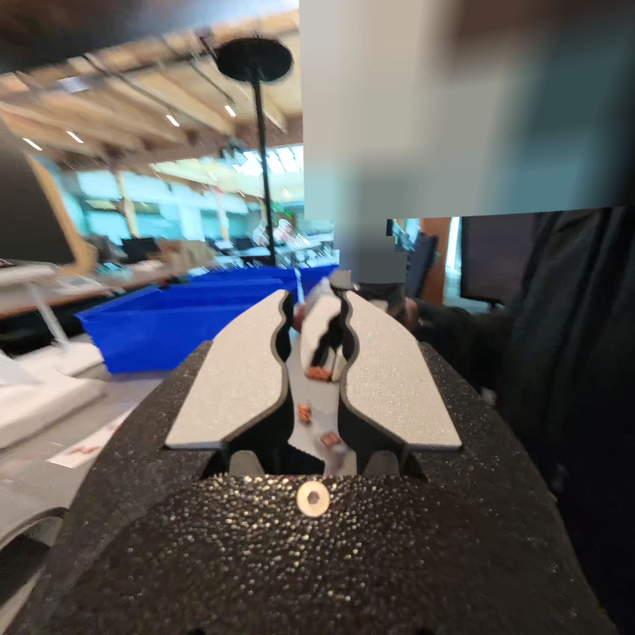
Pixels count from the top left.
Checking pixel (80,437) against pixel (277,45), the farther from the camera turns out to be pixel (277,45).
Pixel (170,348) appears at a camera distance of 0.415 m.
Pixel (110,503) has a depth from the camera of 0.052 m.
